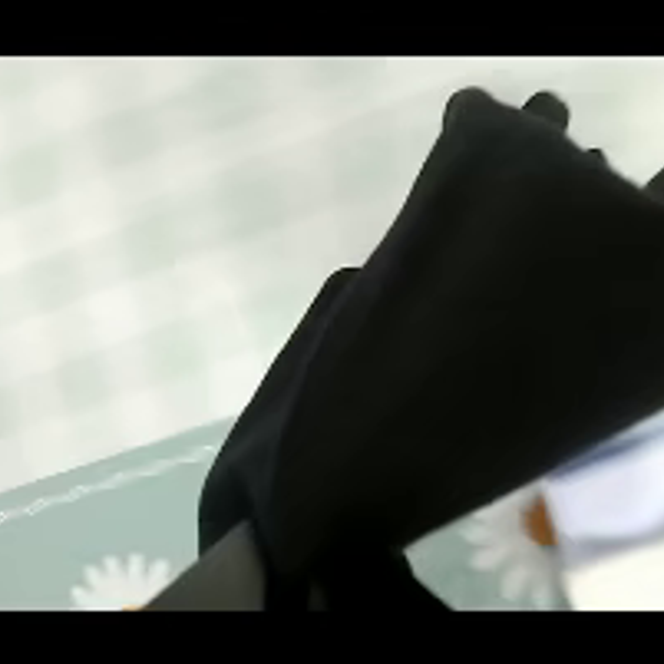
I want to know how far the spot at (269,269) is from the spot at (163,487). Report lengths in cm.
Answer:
about 18.6cm
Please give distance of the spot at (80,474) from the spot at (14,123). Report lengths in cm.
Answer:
about 27.6cm
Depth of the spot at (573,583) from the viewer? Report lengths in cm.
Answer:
about 50.6cm
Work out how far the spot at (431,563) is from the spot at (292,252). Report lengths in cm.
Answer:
about 24.3cm
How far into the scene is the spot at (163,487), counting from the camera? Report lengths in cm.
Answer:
about 56.9cm
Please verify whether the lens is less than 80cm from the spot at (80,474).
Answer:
yes
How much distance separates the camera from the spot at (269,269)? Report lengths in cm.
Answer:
about 55.1cm
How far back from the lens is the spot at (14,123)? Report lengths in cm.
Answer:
about 58.1cm
